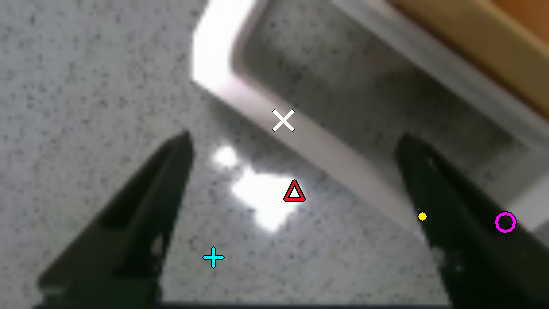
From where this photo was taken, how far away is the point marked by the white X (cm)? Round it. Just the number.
11
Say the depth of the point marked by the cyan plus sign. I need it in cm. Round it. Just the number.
18
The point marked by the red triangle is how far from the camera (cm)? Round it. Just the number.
16
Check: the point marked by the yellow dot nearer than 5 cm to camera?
No
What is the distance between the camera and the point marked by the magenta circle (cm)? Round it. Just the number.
7
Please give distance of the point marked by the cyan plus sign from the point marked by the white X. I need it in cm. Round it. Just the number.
11
